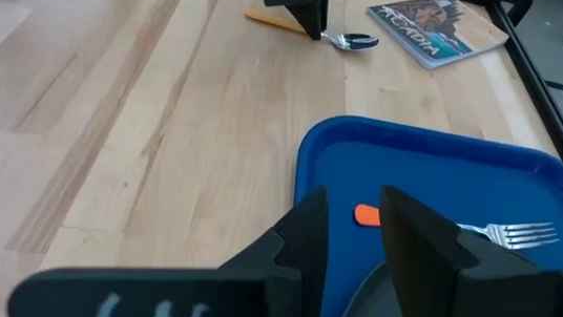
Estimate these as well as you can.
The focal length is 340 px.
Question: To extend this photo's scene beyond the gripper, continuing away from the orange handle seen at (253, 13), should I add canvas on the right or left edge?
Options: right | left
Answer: right

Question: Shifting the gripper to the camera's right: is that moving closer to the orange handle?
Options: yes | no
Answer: no

